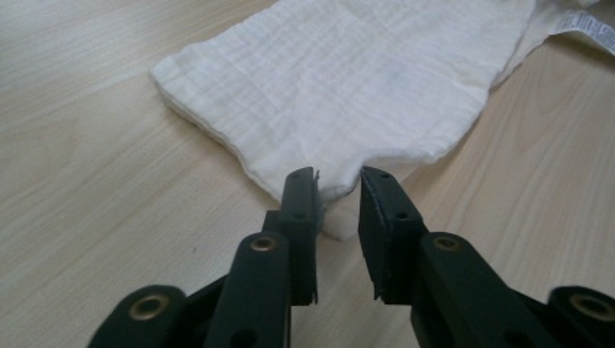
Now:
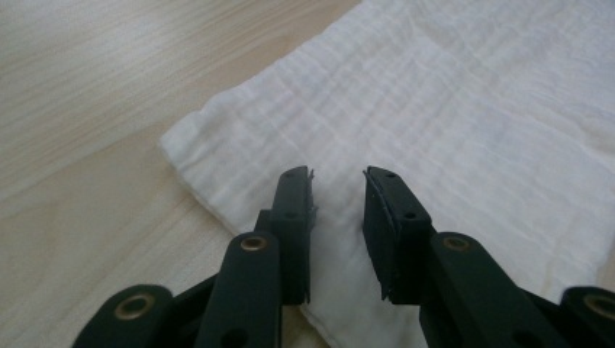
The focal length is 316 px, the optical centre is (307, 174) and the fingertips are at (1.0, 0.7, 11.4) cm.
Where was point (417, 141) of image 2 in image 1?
[334, 76]
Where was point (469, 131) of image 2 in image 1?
[374, 72]
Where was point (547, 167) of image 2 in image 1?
[427, 94]
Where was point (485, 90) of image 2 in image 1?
[389, 47]
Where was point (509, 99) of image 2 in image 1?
[407, 53]
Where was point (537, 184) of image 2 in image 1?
[418, 104]
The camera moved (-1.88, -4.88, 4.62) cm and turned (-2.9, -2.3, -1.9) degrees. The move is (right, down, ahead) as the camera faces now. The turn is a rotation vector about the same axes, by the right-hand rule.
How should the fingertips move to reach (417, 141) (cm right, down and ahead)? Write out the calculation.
Same point in image 1: (334, 76)
Lens distortion: small
With the camera's turn undone = (334, 76) rotated by (2.9, 2.3, 1.9) degrees = (351, 59)
Shift in y = 59 - 141 = -82 px
Pixels from centre = 59 - 174 = -115 px
Depth = (focal length * move down - pixels from centre * move ahead) / shift = (316 * (-4.88) - (-115) * 4.62) / (-82) = (-1542.08 - (-531.3)) / (-82) = -1010.78 / (-82) = 12.3 cm
Right of the camera = (x - centre x) * depth / focal length = (417 - 307) * 12.3 / 316 = 4.3 cm
Down from the camera = (y - centre y) * depth / focal length = (141 - 174) * 12.3 / 316 = -1.3 cm
Offset = (right, down, depth) - fingertips = (4.3, -1.3, 12.3) - (1.0, 0.7, 11.4) = (3.3, -2.0, 0.9) cm
Between the fingers? no
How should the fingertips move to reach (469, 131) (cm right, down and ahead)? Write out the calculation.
Same point in image 1: (374, 72)
Lens distortion: small
With the camera's turn undone = (374, 72) rotated by (2.9, 2.3, 1.9) degrees = (392, 56)
Shift in x = 392 - 469 = -77 px
Pixels from centre = 392 - 307 = 85 px
Depth = (focal length * move right - pixels from centre * move ahead) / shift = (316 * (-1.88) - 85 * 4.62) / (-77) = (-594.08 - 392.7) / (-77) = -986.78 / (-77) = 12.8 cm
Right of the camera = (x - centre x) * depth / focal length = (469 - 307) * 12.8 / 316 = 6.6 cm
Down from the camera = (y - centre y) * depth / focal length = (131 - 174) * 12.8 / 316 = -1.7 cm
Offset = (right, down, depth) - fingertips = (6.6, -1.7, 12.8) - (1.0, 0.7, 11.4) = (5.6, -2.4, 1.4) cm
Between the fingers? no
